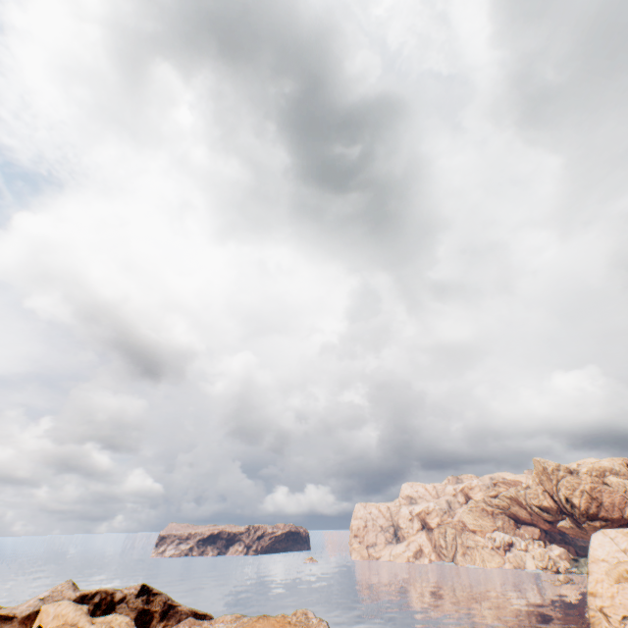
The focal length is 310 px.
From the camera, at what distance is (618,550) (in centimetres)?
6900

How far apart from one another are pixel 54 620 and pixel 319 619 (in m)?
42.6

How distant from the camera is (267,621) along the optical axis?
38.0 meters

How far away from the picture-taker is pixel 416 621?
77188 mm

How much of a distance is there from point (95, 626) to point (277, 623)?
33133 millimetres

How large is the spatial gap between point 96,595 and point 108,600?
2.65 m

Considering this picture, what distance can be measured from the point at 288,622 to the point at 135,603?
48.4 meters

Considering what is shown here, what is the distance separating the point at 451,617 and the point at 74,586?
87859mm

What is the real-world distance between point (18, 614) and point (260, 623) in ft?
155

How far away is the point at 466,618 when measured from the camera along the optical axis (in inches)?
3123

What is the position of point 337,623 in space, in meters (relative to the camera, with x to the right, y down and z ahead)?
(5.56, 74.62, 75.69)

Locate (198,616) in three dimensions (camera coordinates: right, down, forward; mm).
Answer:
(-26438, 69412, 72000)

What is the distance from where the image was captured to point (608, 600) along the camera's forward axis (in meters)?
65.2

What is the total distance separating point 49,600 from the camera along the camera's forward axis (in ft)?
186

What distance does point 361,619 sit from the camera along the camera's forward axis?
7844 cm

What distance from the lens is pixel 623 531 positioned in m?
70.7

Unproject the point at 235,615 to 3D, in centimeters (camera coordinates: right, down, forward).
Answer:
(-1300, 5030, 5234)

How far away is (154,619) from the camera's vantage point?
65500mm
